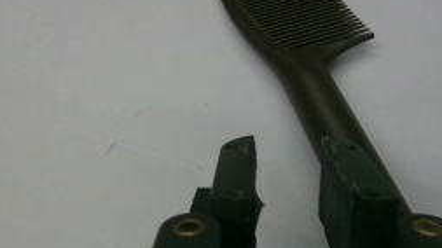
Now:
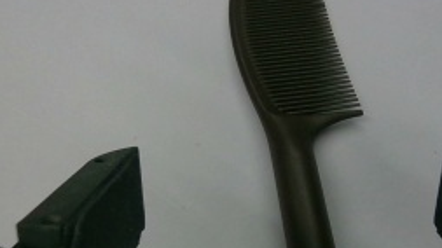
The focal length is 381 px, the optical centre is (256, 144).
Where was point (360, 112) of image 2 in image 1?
[372, 35]
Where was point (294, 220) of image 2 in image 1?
[327, 142]
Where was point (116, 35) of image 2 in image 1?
[107, 31]
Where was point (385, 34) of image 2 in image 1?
out of view
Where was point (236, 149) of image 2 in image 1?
[248, 100]
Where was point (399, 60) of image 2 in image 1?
out of view
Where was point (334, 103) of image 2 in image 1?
[342, 33]
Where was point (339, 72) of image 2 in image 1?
[339, 8]
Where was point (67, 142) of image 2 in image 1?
[66, 133]
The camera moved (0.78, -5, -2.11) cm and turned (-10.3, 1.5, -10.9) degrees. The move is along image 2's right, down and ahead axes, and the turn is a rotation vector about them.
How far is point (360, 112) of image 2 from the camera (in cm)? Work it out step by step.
Same point in image 1: (372, 35)
Lens distortion: small
With the camera's turn undone = (372, 35) rotated by (10.3, -1.5, 10.9) degrees = (395, -17)
Parallax in y = -17 - 112 = -129 px
Pixels from centre = -17 - 144 = -161 px
Depth = (focal length * move down - pixels from centre * move ahead) / parallax = (381 * (-5) - (-161) * (-2.11)) / (-129) = (-1905 - 339.71) / (-129) = -2244.71 / (-129) = 17.4 cm
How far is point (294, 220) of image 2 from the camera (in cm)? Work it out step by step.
Same point in image 1: (327, 142)
Lens distortion: small
With the camera's turn undone = (327, 142) rotated by (10.3, -1.5, 10.9) degrees = (323, 86)
Parallax in y = 86 - 220 = -134 px
Pixels from centre = 86 - 144 = -58 px
Depth = (focal length * move down - pixels from centre * move ahead) / parallax = (381 * (-5) - (-58) * (-2.11)) / (-134) = (-1905 - 122.38) / (-134) = -2027.38 / (-134) = 15.1 cm
